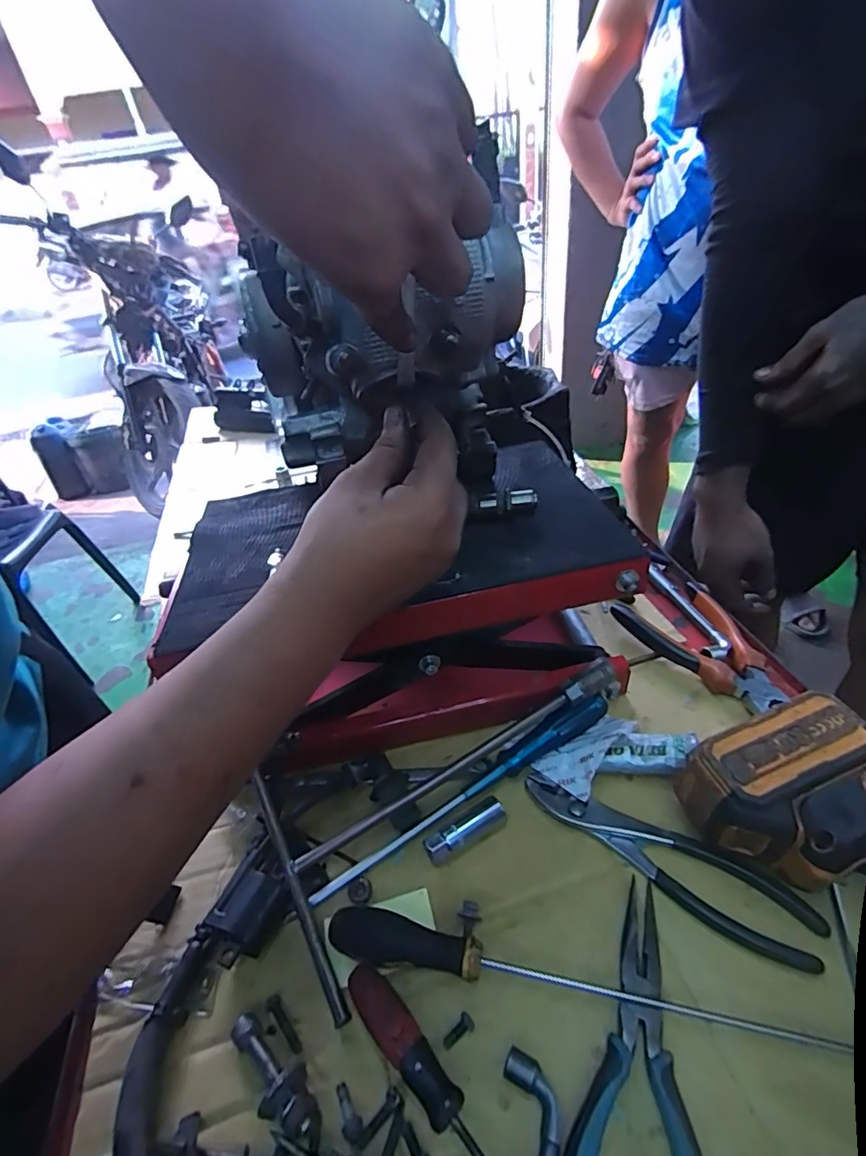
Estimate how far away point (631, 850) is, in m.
0.362
